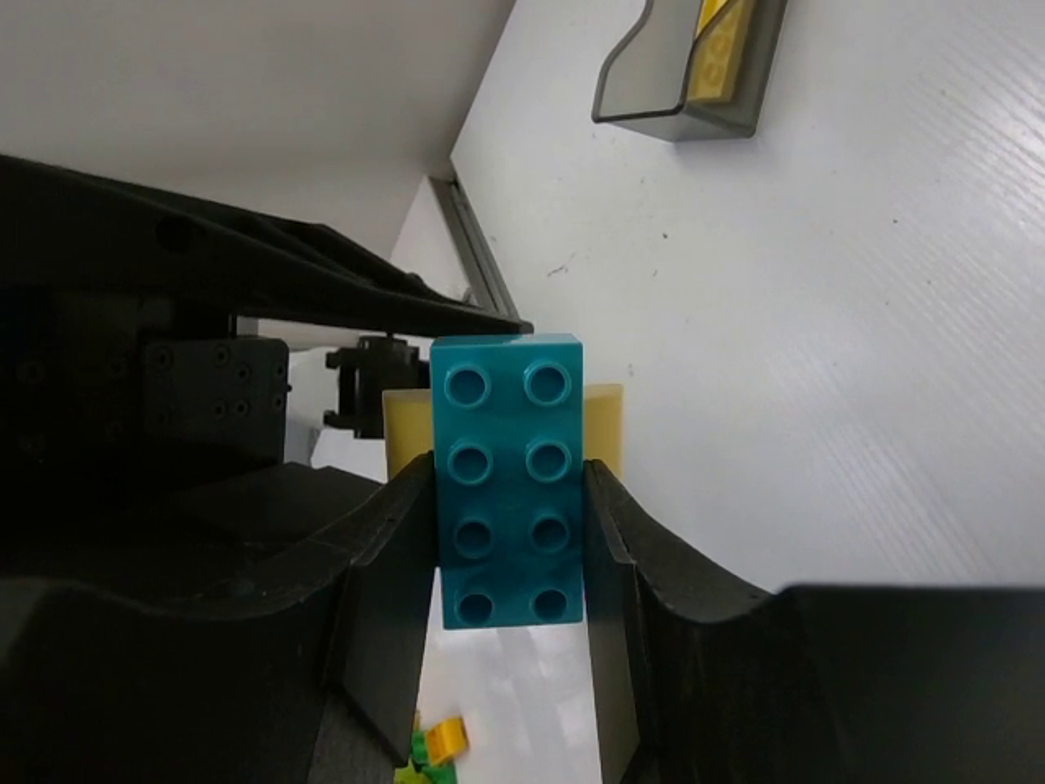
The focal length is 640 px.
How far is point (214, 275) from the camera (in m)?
0.129
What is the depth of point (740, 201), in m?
0.374
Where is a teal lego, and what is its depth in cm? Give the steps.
Pixel: (506, 392)
Edge pixels: (506, 337), (506, 624)
Span in the image = 624 - 337 = 287 px
True span ≈ 6.1 cm
Distance from the camera = focal length * true span / span in the image = 640 * 6.1 / 287 = 13.6 cm
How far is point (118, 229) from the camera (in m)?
0.120
